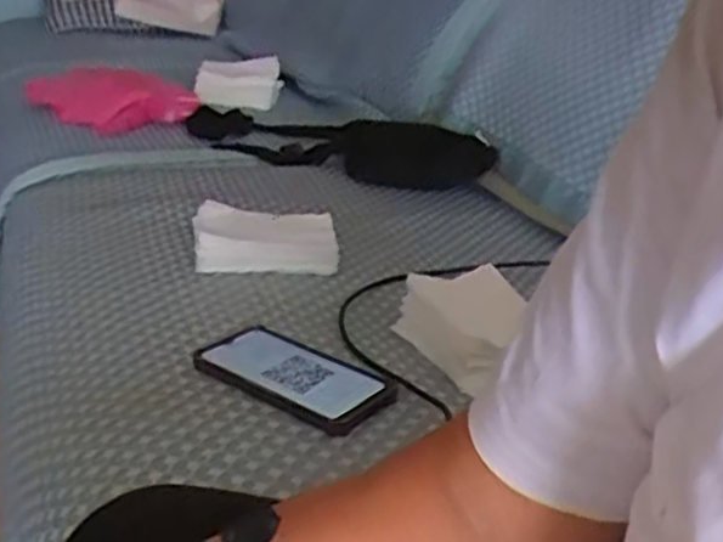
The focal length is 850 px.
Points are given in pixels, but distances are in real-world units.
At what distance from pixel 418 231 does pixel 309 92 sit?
2.132ft

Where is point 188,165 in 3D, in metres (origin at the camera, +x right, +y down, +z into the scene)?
(-0.248, -0.151, 1.231)

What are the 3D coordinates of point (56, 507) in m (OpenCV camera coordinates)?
(-0.211, 0.164, 0.594)

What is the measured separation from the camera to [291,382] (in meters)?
0.676

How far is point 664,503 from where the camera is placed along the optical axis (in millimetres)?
232

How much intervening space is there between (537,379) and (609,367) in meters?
0.031

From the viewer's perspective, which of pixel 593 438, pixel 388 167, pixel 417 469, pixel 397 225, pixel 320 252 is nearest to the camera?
pixel 593 438

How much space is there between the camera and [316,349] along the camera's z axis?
749 millimetres

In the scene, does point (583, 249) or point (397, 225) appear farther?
point (397, 225)

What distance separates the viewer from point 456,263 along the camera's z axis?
0.954 m

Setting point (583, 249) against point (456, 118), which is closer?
point (583, 249)

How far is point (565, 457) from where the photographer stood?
0.297m

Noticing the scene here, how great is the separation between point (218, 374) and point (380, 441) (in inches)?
5.89

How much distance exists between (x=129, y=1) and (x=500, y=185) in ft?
3.860

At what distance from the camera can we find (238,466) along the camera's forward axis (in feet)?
1.944

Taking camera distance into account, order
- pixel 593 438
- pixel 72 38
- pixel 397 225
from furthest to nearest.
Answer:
pixel 72 38, pixel 397 225, pixel 593 438

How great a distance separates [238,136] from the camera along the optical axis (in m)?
1.364

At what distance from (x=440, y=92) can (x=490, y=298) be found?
50.6 centimetres

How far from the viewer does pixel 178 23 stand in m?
2.053

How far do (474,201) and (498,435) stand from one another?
0.799 metres

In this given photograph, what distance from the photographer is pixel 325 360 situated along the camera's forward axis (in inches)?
28.40

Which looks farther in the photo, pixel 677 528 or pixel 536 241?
pixel 536 241

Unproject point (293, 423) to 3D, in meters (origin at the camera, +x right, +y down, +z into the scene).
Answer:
(-0.051, 0.113, 0.634)
